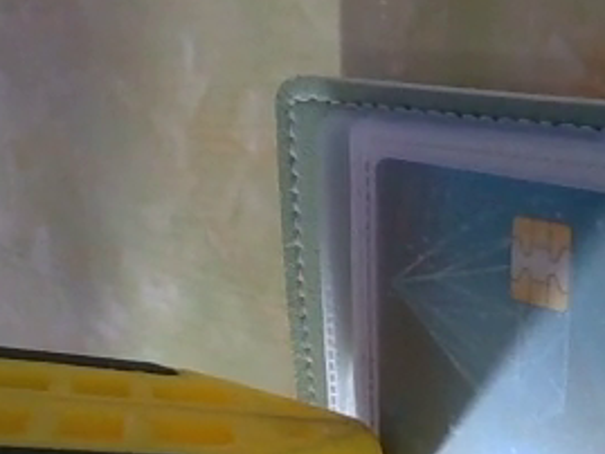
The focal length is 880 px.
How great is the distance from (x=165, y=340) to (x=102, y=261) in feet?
0.086

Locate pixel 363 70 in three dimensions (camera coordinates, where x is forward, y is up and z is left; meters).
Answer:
(0.139, 0.024, -0.010)

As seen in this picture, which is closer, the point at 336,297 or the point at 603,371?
the point at 603,371

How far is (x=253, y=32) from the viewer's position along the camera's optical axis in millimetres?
157

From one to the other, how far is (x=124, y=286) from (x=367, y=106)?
0.096 meters

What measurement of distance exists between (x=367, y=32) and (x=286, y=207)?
3.4 cm

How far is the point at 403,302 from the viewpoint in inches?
4.84

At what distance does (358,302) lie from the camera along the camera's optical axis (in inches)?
5.19

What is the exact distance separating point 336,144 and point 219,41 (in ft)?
0.146

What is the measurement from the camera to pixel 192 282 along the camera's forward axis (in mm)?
187

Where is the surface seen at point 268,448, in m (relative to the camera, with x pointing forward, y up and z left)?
(0.114, -0.029, 0.004)

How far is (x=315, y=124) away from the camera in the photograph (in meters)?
0.136

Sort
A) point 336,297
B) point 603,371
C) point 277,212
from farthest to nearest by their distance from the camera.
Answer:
point 277,212 > point 336,297 > point 603,371

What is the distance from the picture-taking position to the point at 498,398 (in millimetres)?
114

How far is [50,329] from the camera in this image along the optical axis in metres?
0.240

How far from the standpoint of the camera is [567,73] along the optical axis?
0.367ft

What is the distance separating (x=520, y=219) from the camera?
107mm

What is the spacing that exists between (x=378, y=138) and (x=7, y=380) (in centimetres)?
6.3

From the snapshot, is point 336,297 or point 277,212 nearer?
point 336,297

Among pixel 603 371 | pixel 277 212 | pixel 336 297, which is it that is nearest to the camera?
pixel 603 371

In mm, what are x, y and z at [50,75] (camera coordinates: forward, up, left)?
(212, 34, 55)

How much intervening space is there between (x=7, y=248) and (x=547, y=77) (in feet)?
0.571
